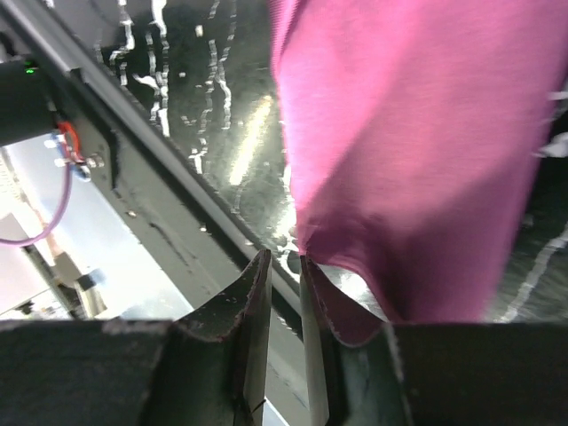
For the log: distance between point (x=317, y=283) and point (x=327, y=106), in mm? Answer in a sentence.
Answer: Measured point to point, point (x=317, y=283) and point (x=327, y=106) are 63 mm apart.
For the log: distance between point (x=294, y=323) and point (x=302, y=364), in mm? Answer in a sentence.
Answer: Measured point to point, point (x=294, y=323) and point (x=302, y=364) are 35 mm apart.
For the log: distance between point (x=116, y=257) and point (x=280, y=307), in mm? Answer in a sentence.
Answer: Measured point to point, point (x=116, y=257) and point (x=280, y=307) are 313 mm apart.
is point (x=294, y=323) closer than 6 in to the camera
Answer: No.
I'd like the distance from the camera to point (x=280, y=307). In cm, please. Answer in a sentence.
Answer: Point (x=280, y=307) sits 23.0 cm from the camera.
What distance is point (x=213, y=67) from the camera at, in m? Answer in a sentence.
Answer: From where the picture was taken, point (x=213, y=67) is about 0.164 m away.
